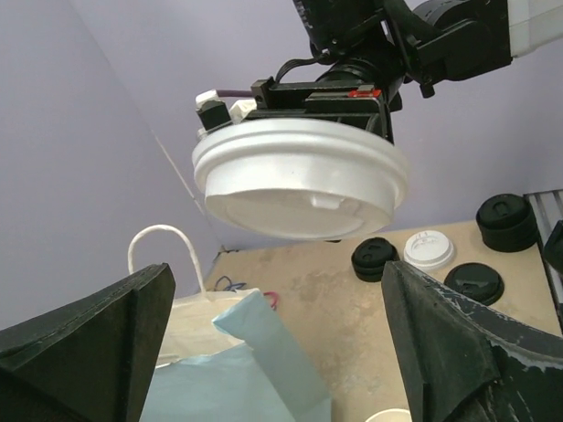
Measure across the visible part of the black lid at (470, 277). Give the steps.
Actual size ~ 8.2 cm
Opposite edges: (453, 269), (502, 293)
Apparent size = sqrt((502 - 453)**2 + (293 - 269)**2) = 55 px
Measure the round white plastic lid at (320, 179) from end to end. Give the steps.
Actual size ~ 8.2 cm
Opposite edges: (195, 179), (407, 179)
Apparent size = 407 - 195 = 212 px
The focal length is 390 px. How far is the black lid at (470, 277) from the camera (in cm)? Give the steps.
Distance = focal length * actual size / apparent size = 390 * 8.2 / 55 = 58.1 cm
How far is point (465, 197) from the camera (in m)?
0.786
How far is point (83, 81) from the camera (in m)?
0.767
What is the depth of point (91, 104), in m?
0.776
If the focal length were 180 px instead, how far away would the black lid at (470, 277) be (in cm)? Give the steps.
Distance = focal length * actual size / apparent size = 180 * 8.2 / 55 = 26.8 cm
